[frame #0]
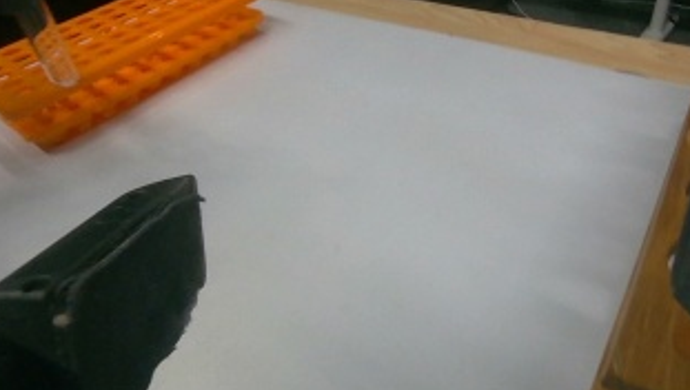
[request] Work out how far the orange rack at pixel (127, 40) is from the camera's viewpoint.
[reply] 42.3 centimetres
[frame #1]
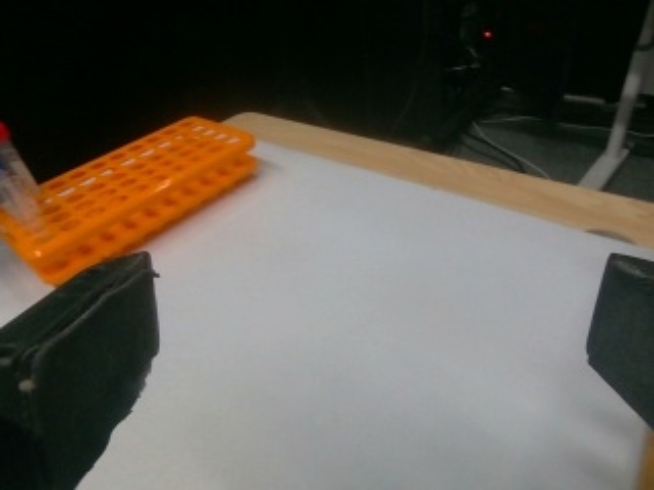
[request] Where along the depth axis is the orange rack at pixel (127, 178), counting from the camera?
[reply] 43.0 centimetres
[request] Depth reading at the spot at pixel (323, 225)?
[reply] 40.8 centimetres
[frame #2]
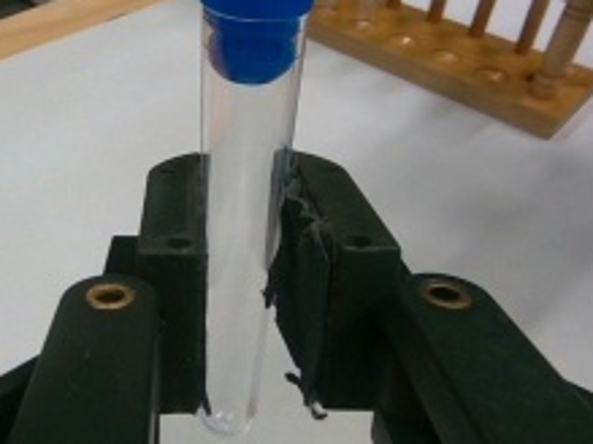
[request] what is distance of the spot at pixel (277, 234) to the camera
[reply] 8.6 centimetres
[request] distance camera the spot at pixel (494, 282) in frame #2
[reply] 27.2 centimetres
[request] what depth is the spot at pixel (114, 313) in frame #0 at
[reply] 6.6 centimetres
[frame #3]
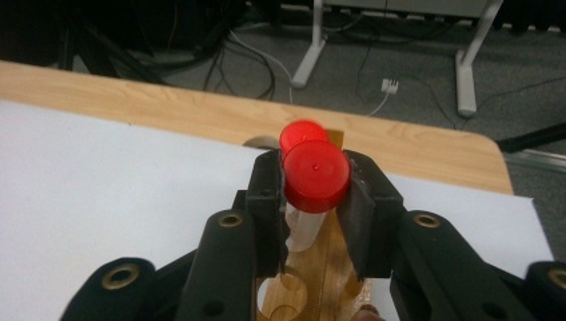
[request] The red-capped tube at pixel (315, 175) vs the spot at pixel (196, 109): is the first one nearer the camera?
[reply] yes
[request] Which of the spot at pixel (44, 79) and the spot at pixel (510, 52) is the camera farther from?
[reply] the spot at pixel (510, 52)
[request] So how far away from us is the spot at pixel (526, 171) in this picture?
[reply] 110.0 centimetres
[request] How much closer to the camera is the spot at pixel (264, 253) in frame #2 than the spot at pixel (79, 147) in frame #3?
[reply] 22.0 centimetres
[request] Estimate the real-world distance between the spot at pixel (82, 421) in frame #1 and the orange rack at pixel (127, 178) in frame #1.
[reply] 40.8 centimetres
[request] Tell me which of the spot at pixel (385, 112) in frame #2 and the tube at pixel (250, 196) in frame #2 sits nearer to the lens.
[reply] the tube at pixel (250, 196) in frame #2
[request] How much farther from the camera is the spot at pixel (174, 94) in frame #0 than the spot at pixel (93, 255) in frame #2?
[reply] 18.2 centimetres
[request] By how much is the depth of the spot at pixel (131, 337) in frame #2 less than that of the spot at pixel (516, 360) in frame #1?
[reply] 21.0 centimetres
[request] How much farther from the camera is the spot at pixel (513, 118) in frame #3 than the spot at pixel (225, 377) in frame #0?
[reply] 100.2 centimetres
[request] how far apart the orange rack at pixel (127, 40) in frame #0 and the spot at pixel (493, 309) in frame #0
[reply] 37.4 centimetres
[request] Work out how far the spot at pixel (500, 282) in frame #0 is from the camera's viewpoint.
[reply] 23.7 centimetres
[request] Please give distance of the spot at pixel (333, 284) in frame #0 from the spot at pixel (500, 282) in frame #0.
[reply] 8.5 centimetres
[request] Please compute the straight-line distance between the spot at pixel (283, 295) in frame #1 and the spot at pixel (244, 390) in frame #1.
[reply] 8.6 centimetres
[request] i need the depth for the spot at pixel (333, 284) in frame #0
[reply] 25.6 centimetres
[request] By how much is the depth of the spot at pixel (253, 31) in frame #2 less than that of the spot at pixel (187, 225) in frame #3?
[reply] 18.0 centimetres
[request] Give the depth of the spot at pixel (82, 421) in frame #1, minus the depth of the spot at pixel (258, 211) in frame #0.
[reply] -24.1 centimetres
